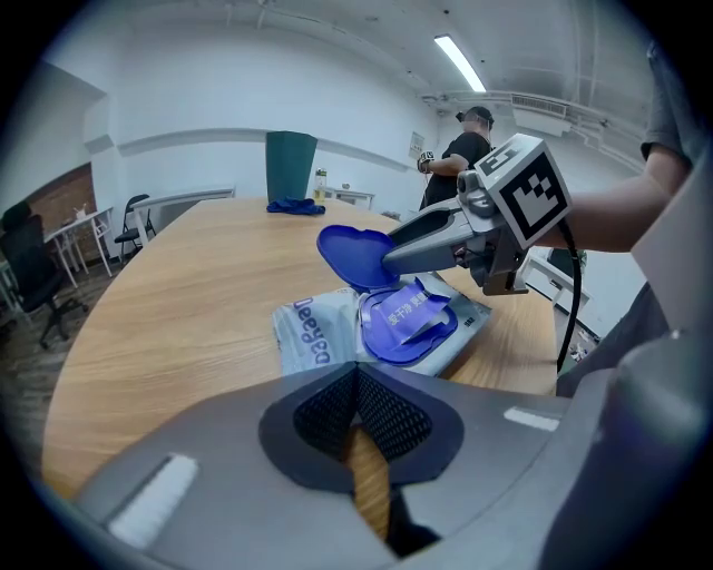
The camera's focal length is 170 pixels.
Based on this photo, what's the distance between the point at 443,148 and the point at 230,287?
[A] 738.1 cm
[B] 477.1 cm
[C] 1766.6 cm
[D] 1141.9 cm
B

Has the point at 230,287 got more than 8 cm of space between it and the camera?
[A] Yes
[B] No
A

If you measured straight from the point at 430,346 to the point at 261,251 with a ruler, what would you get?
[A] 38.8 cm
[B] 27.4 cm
B

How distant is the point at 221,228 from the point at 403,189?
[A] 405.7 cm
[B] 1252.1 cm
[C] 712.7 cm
A

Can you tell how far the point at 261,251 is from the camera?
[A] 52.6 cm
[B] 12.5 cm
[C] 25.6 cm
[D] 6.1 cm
C

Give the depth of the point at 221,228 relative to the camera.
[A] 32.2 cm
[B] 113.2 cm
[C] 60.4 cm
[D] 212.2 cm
A

